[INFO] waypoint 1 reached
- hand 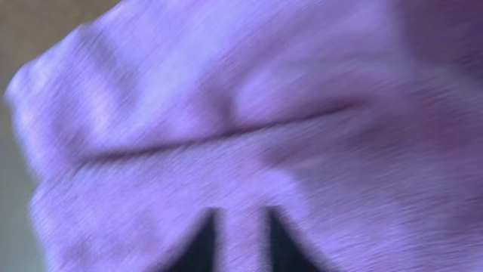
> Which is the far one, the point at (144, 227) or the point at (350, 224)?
The point at (144, 227).
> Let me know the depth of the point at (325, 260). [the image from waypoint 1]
Approx. 13.4 cm.
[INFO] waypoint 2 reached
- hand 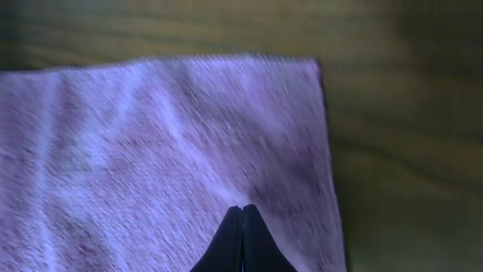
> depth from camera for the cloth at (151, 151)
Approx. 13.0 cm.
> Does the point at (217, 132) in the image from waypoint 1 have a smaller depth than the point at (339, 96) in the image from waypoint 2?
No.
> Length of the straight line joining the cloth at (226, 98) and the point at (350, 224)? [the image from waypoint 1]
Approx. 9.5 cm.
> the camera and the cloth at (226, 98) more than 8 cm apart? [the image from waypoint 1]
Yes.
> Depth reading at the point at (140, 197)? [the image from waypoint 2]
Approx. 12.9 cm.
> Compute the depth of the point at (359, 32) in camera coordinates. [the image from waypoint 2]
Approx. 11.2 cm.
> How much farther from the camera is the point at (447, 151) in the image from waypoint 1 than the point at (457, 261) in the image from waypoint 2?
2.3 cm.
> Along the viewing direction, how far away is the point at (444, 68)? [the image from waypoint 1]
Approx. 11.9 cm.
